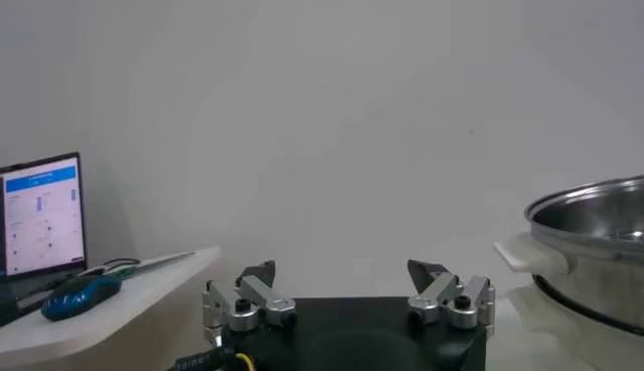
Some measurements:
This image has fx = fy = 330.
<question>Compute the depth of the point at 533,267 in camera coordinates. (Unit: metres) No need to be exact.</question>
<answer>Maybe 0.30 metres.</answer>
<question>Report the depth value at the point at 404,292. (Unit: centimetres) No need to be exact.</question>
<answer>I'd estimate 67 centimetres.</answer>
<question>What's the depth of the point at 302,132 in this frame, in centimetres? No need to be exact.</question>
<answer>68 centimetres or so.</answer>
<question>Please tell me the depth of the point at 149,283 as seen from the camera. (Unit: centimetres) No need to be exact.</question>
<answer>Roughly 47 centimetres from the viewpoint.</answer>
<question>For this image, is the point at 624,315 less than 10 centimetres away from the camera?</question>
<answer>nope</answer>
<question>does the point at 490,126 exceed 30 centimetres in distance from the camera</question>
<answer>yep</answer>
